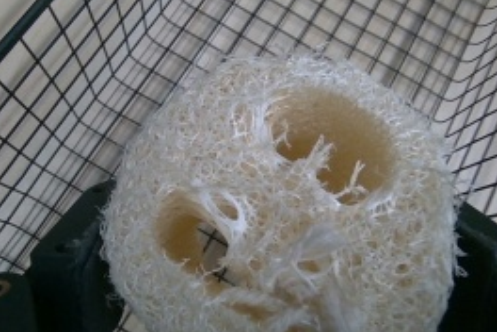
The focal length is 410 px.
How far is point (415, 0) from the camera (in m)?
0.22
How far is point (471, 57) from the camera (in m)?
0.22
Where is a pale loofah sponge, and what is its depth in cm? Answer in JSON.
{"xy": [317, 302], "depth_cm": 6.2}
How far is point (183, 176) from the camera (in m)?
0.07
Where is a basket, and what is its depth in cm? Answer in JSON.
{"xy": [469, 29], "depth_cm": 22.1}
